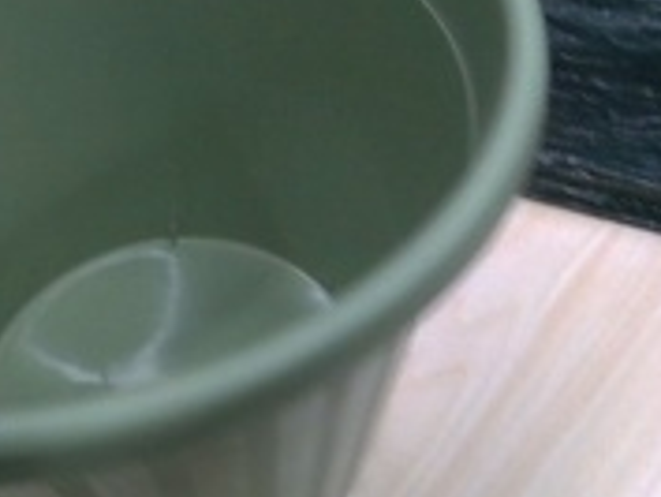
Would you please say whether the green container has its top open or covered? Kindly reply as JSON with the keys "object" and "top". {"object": "green container", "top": "open"}
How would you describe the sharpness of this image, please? Blurry and low-resolution
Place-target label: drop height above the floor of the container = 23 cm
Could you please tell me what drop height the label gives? The label gives a drop height of 23 cm.
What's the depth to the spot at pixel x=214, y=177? around 33.7 cm
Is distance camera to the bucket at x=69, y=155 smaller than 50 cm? yes
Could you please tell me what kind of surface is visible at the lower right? Pale, wood-grained surface
